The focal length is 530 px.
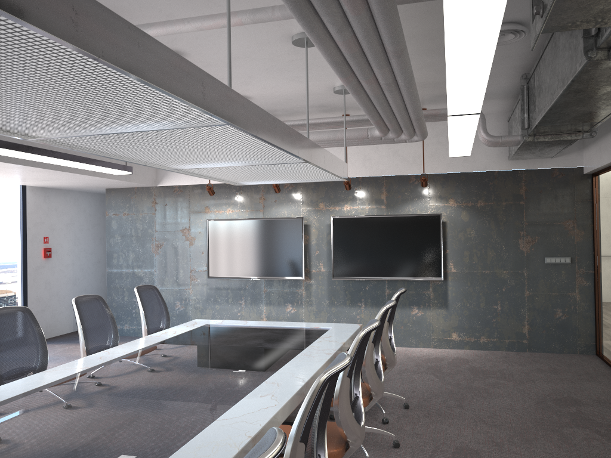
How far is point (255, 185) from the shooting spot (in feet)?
27.6

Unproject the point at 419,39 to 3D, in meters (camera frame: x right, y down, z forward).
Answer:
(0.98, -1.63, 4.55)

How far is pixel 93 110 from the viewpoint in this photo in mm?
2600

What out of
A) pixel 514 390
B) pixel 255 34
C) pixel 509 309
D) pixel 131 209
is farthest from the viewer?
pixel 131 209

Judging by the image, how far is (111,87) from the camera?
2213 millimetres

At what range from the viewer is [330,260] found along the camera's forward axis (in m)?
8.09

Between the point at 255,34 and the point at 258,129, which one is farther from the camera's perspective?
the point at 255,34

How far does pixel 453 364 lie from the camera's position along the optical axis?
6756 millimetres

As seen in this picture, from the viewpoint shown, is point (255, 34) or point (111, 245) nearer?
point (255, 34)

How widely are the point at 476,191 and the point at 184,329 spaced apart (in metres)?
4.53

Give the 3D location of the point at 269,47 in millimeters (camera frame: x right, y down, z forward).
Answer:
(-320, -1609, 4686)

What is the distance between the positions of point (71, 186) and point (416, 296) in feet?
19.0

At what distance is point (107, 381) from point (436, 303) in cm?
529

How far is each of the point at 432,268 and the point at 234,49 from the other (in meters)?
4.32

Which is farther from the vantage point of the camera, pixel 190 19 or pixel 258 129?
pixel 190 19

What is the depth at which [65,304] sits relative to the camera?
938cm

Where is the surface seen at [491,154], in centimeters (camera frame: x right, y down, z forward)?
(263, -105, 748)

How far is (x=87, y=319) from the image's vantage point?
15.3ft

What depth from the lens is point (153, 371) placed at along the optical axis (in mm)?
3692

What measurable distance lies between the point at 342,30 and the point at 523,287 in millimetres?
5608

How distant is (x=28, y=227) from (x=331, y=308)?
507 cm

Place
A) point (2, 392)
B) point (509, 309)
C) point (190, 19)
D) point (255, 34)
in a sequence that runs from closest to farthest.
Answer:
point (2, 392)
point (190, 19)
point (255, 34)
point (509, 309)

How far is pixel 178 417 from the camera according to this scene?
2755mm
